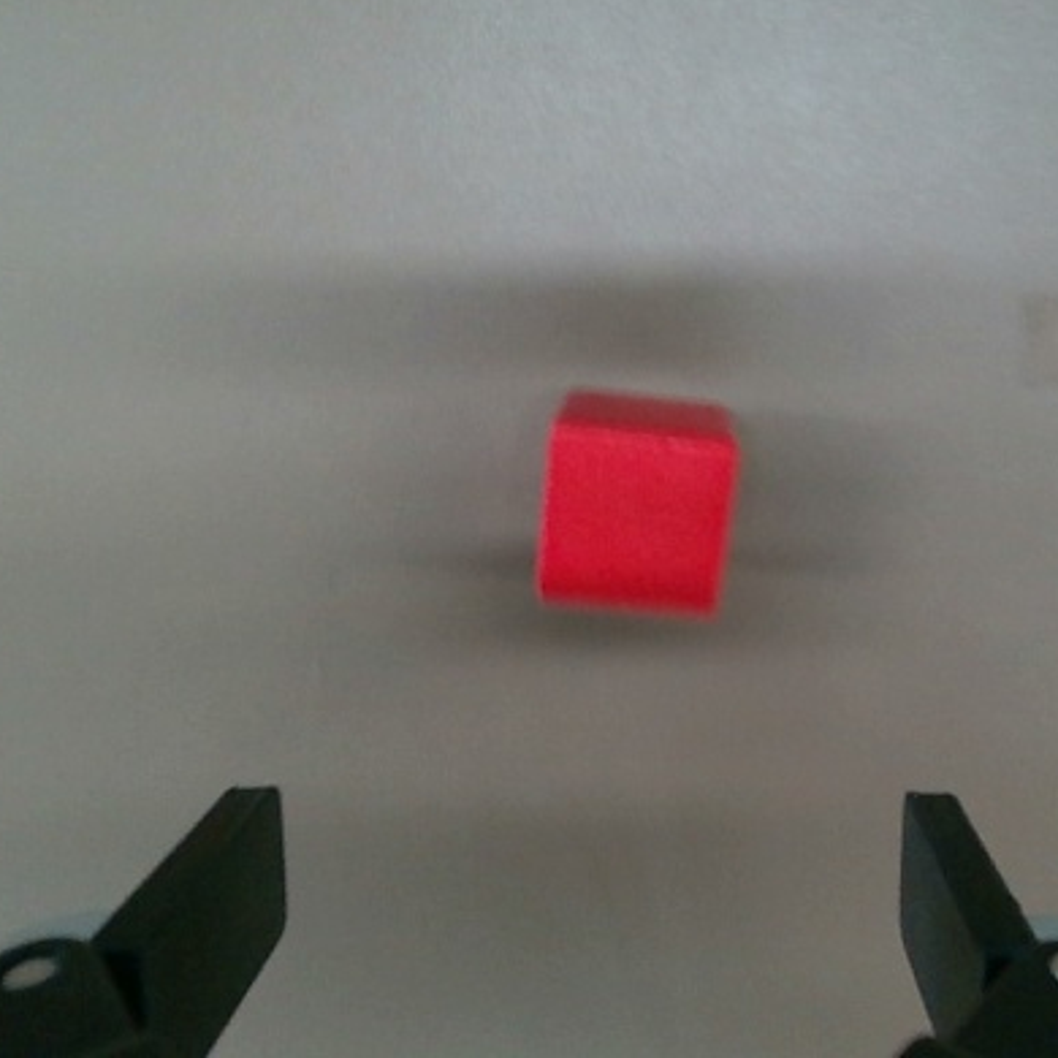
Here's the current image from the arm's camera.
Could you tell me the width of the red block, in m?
0.048
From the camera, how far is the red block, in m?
0.273
